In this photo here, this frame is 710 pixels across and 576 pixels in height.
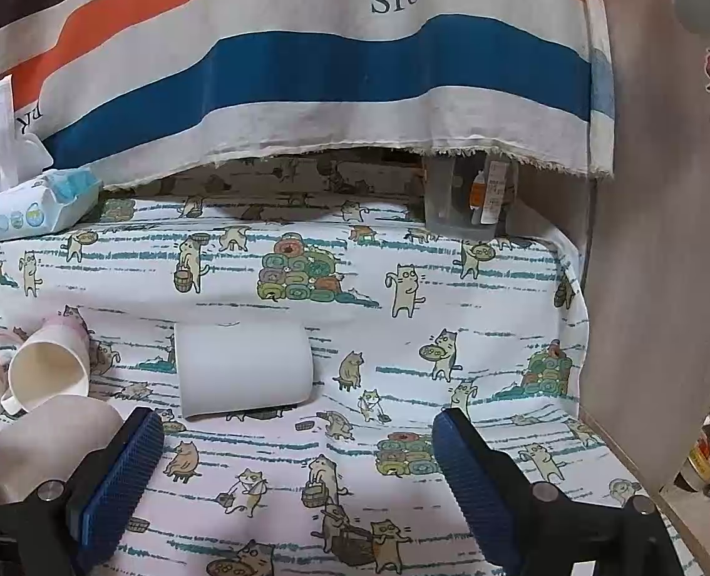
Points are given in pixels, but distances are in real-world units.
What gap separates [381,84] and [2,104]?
42.0 cm

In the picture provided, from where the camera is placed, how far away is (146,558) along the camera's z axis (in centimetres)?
15.5

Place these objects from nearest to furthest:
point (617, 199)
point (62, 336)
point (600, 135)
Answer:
point (62, 336)
point (600, 135)
point (617, 199)

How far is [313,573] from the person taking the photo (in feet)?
0.550

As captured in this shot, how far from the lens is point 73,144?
0.353 m

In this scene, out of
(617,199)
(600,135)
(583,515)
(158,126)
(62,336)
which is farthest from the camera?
(158,126)

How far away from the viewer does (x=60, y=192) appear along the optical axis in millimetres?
315

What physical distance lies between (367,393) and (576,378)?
0.233 m

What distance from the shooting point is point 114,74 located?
31.3 cm

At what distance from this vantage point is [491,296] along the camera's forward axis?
37.1 cm

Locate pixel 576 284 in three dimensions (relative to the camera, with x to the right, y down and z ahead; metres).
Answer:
(0.231, -0.006, 0.350)

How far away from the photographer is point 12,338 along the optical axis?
315 mm

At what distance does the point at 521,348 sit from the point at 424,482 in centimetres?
20.4

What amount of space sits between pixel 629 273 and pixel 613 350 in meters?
0.076

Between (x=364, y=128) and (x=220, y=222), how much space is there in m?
0.172

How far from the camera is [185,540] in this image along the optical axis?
175 mm

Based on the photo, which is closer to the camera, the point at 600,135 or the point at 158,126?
the point at 600,135

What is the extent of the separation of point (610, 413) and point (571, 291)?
0.445 feet

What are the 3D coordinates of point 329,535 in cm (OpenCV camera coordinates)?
(-1.1, 14.8, 19.6)

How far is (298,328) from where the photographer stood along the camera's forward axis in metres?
0.322

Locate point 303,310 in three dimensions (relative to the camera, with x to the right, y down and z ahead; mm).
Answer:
(-47, 21, 350)

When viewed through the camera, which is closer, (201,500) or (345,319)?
(201,500)

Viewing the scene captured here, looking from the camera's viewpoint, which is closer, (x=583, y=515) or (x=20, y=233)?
(x=583, y=515)
